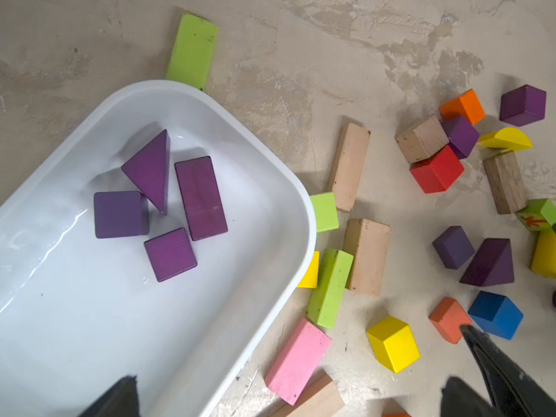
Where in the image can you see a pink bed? not visible
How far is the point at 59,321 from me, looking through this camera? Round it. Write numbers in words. twenty-three centimetres
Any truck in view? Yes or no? no
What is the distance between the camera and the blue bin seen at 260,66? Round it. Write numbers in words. can't see any blue bin
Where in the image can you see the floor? 1,11
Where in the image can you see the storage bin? 26,329
